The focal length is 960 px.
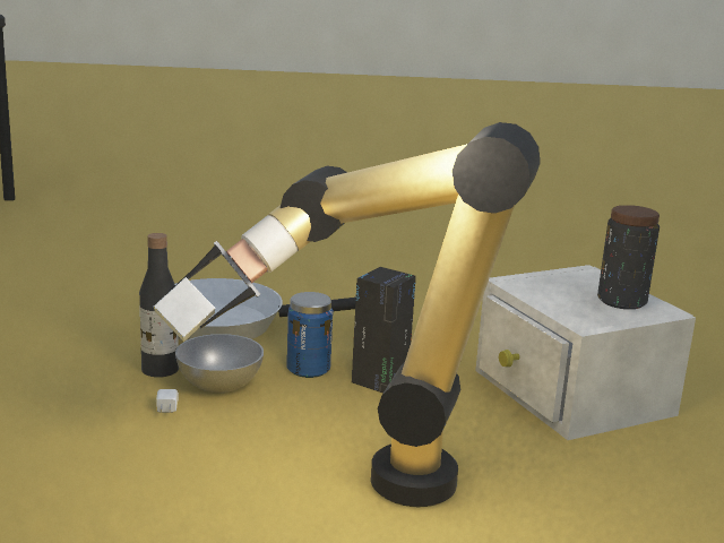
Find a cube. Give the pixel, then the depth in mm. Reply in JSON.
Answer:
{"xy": [184, 309], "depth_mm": 1286}

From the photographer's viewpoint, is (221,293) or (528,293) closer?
(528,293)

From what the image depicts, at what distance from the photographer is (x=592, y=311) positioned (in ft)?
4.822

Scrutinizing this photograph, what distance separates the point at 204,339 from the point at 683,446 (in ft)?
2.507

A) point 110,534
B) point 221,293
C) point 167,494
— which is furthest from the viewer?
point 221,293

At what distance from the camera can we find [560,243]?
234.8 centimetres

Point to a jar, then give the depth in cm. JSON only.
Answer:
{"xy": [309, 334], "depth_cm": 155.0}

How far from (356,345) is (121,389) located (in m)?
0.377

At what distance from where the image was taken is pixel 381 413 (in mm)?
1220

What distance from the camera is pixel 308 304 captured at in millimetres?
1543

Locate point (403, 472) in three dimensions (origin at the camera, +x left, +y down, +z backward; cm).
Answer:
(-5.4, 26.1, -125.4)

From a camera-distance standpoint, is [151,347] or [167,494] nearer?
[167,494]

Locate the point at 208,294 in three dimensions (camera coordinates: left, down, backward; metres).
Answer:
(0.297, 0.045, -1.860)

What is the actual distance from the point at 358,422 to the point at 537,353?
290mm

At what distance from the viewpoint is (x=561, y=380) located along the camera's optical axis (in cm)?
142.1

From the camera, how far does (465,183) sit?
1.095 metres

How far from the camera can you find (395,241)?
2299 millimetres

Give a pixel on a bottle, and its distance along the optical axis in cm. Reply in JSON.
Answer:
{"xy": [152, 325], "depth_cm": 152.5}

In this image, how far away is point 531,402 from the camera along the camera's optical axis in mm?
1484

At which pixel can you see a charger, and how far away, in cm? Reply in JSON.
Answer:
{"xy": [166, 401], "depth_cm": 143.9}

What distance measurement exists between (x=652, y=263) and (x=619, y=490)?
361 millimetres
